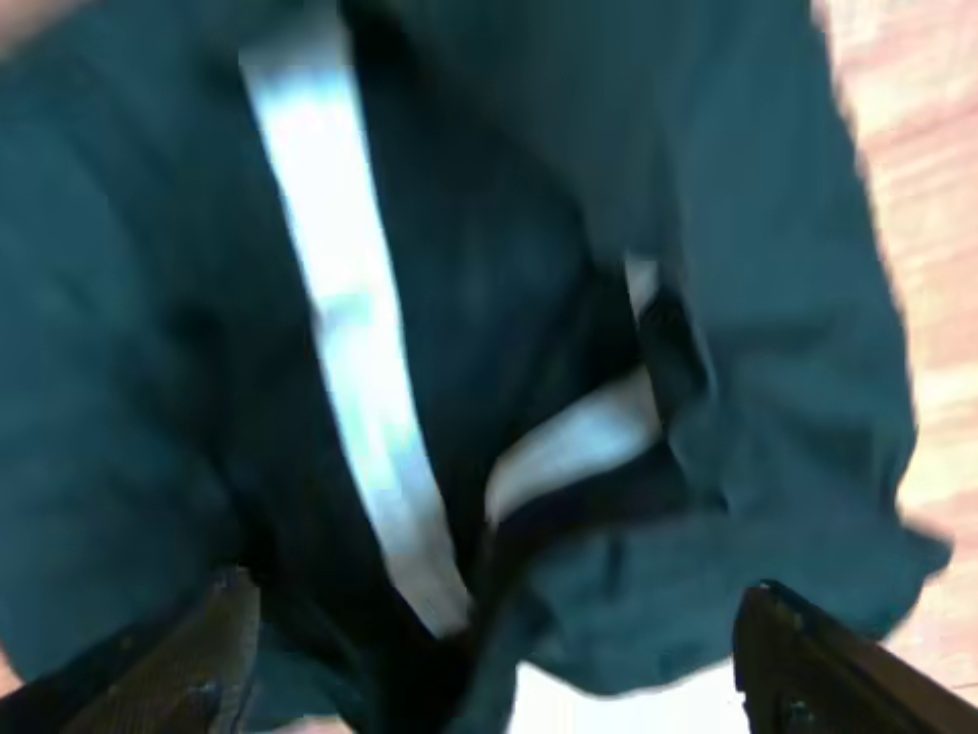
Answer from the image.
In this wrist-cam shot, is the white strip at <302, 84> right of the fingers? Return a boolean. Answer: false
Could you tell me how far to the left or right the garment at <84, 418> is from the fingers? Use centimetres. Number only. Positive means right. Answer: -14.9
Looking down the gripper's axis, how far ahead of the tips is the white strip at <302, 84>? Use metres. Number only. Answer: 0.161
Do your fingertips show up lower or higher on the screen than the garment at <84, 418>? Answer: lower
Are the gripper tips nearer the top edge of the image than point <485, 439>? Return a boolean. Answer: false
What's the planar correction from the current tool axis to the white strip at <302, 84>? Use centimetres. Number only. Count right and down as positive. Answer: (-6.5, -6.1)
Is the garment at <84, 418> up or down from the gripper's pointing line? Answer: down
